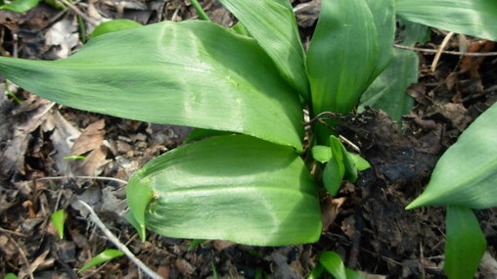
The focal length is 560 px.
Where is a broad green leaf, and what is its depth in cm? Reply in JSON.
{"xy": [228, 194], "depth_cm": 25.0}
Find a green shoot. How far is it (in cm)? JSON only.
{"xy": [101, 258], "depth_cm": 31.6}
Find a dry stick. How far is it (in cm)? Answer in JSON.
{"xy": [474, 54], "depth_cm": 31.5}
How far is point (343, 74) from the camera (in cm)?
27.5
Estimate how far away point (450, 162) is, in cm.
23.5
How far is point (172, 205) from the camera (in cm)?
24.5
